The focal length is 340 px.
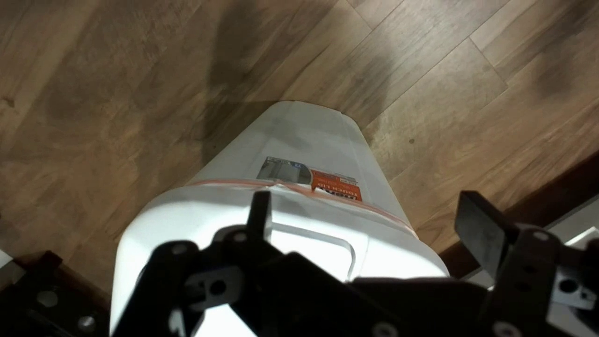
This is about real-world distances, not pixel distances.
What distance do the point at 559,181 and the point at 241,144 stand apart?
2.568ft

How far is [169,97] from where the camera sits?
0.83 metres

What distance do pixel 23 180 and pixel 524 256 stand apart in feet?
3.89

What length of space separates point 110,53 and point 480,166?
0.91m

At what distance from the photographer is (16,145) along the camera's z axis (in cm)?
90.7

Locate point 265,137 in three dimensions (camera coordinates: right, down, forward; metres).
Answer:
(-0.049, -0.044, 0.474)

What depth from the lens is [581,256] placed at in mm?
113

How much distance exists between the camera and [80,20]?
77.9 centimetres

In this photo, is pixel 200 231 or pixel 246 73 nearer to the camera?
pixel 200 231

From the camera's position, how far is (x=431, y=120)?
79.5cm

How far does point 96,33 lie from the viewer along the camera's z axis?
0.79 meters

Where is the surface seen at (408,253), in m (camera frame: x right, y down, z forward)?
(0.083, 0.065, 0.265)

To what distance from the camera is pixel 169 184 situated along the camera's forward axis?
3.006 feet

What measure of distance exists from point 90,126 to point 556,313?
1073 millimetres

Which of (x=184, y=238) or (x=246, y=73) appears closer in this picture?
(x=184, y=238)

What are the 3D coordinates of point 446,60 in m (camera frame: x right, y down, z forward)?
(0.315, -0.236, 0.746)

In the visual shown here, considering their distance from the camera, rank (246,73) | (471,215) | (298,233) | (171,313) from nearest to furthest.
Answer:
(171,313) < (471,215) < (298,233) < (246,73)

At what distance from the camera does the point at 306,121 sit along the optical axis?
0.60m

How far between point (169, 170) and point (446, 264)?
759mm

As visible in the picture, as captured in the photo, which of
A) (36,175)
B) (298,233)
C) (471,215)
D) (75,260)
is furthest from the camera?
(75,260)

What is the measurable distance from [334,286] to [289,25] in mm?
747

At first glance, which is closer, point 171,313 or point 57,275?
point 171,313

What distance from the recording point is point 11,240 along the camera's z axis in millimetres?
1026
